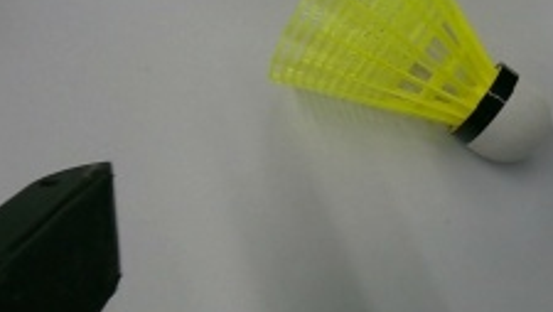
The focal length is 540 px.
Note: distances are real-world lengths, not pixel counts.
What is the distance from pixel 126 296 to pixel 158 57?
0.282 feet

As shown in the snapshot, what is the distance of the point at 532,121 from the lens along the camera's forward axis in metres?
0.151

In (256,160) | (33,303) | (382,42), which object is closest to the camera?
(33,303)

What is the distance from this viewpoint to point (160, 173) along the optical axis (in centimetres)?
18.1

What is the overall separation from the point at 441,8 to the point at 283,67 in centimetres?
4.9

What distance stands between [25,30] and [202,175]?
0.322 feet

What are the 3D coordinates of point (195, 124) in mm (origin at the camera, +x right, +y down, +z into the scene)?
(-28, -11, 186)

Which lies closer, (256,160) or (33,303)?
(33,303)

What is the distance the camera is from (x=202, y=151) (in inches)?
7.16

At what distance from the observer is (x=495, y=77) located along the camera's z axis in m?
0.151

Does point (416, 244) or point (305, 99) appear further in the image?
point (305, 99)

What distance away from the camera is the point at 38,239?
63mm

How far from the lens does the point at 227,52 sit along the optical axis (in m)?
0.197

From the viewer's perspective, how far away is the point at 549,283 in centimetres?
14.9

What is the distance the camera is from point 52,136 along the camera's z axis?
0.192m

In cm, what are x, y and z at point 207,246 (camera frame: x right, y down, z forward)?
(-2.1, 2.8, 16.8)

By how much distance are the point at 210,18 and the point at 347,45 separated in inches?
2.94
